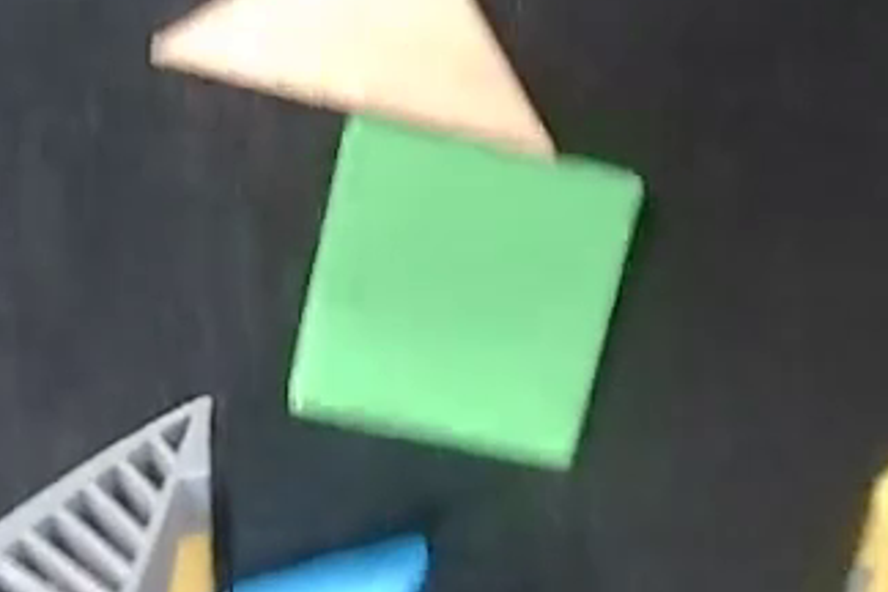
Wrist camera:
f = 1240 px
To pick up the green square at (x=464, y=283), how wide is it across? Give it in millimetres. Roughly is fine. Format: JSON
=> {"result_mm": 35}
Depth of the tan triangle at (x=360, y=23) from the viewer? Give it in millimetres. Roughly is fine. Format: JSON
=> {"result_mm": 143}
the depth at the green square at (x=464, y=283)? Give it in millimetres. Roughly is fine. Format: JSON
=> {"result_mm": 146}
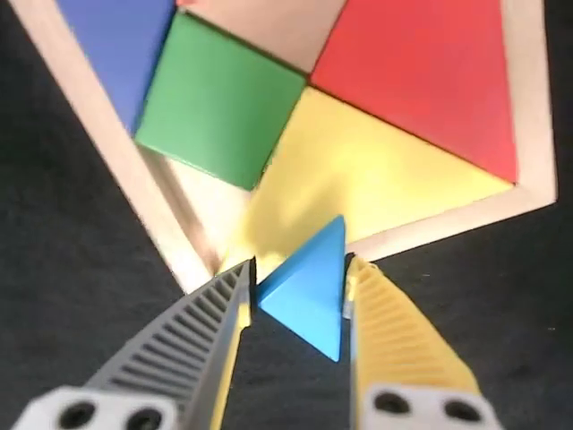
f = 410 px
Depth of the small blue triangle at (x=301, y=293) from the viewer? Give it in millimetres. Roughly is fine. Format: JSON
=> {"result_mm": 122}
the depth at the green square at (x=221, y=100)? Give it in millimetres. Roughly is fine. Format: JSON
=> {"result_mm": 109}
